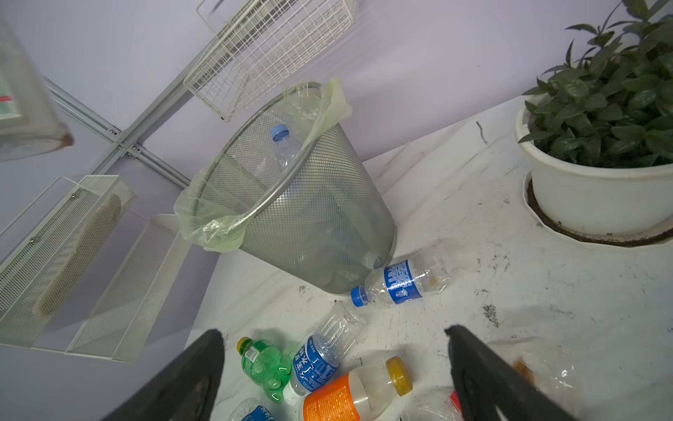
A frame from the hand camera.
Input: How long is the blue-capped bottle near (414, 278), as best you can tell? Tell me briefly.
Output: Roughly 16.1cm.
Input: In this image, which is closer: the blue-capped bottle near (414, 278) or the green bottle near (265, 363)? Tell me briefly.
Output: The blue-capped bottle, I think.
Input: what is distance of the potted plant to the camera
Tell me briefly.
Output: Close to 22.8cm.
